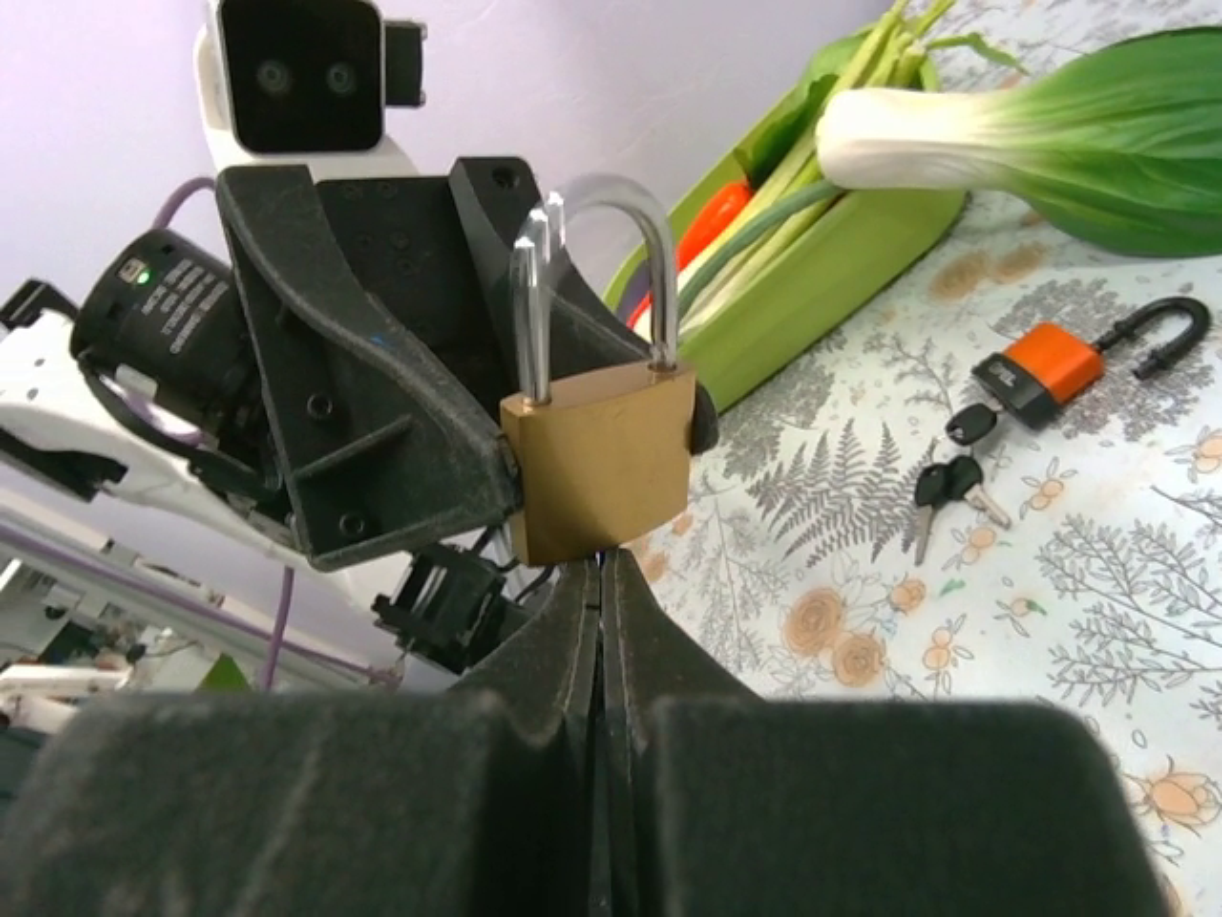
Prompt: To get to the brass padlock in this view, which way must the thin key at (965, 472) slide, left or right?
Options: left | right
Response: left

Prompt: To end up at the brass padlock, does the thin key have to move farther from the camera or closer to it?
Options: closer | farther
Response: closer

